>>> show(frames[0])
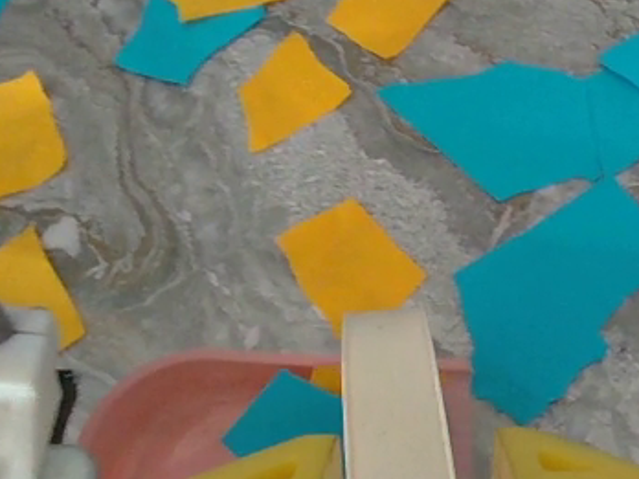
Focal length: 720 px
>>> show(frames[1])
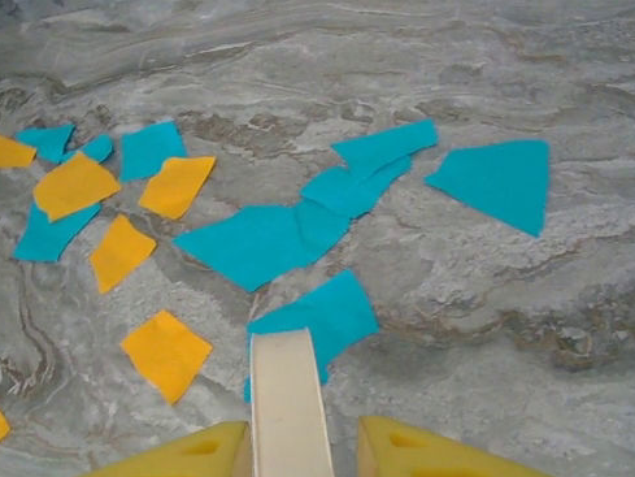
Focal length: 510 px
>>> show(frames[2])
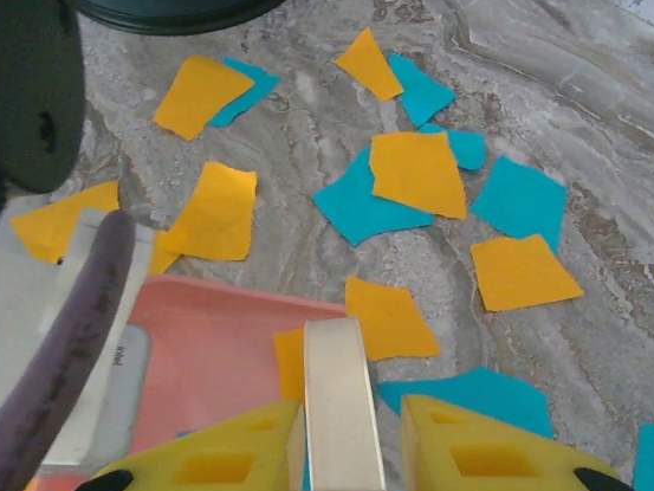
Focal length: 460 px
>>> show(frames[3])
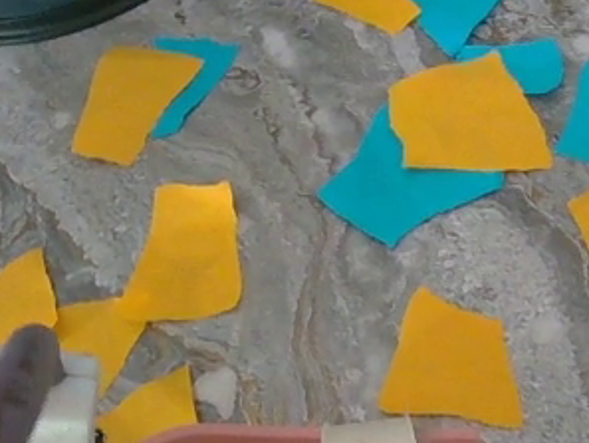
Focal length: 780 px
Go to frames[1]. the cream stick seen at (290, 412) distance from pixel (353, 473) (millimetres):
128
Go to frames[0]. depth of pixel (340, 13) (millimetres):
343
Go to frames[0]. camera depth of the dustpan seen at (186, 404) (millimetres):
272
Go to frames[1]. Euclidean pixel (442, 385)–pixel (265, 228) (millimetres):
155
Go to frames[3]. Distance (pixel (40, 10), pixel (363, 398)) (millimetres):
281
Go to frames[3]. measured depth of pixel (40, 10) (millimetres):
436
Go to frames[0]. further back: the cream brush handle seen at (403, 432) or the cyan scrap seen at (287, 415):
cyan scrap
